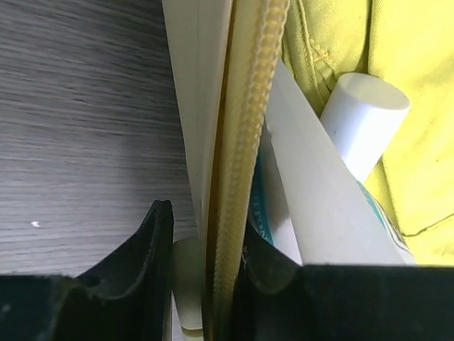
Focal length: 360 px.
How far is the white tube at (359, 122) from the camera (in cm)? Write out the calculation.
Physical size ≈ 3.6 cm
Opposite edges: (327, 103), (390, 141)
Apparent size = √((390 - 327)² + (141 - 103)²) = 74 px
Depth = focal length · physical size / apparent size = 360 · 3.6 / 74 = 17.5 cm
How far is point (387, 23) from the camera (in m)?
0.190
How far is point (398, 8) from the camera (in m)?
0.188
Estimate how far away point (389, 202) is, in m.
0.249
